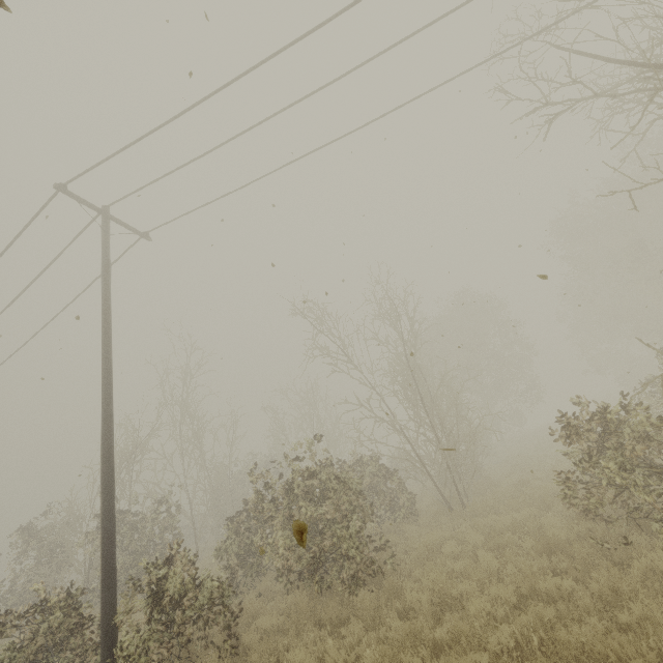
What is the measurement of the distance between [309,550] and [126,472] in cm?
1193

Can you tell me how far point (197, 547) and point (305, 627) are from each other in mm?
15359

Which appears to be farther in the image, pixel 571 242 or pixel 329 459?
pixel 571 242

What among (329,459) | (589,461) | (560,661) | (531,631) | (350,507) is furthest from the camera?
(329,459)

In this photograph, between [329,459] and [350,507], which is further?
[329,459]

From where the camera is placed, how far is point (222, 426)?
2267cm

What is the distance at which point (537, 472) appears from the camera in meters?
14.4

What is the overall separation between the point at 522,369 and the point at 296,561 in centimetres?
3037

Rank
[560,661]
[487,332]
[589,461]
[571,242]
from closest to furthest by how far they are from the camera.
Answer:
[560,661]
[589,461]
[571,242]
[487,332]

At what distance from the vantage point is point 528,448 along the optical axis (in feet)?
79.4

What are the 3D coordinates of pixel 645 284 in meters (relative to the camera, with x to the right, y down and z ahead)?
(20.92, -3.14, 22.06)

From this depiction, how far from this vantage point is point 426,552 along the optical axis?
8.73 meters

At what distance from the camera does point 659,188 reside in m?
20.8

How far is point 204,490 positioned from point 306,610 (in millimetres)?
14582

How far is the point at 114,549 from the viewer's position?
6938 mm

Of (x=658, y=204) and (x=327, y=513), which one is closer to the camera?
(x=327, y=513)

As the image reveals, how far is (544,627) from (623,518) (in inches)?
160

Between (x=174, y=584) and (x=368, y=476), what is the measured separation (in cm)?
882

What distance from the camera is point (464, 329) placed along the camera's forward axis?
3228 cm

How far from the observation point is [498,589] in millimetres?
5691

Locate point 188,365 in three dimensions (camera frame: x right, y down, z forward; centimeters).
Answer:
(-995, 234, 2300)

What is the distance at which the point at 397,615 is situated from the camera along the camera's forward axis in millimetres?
6379

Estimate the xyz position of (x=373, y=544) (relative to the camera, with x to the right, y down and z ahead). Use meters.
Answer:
(1.47, 7.47, 11.62)
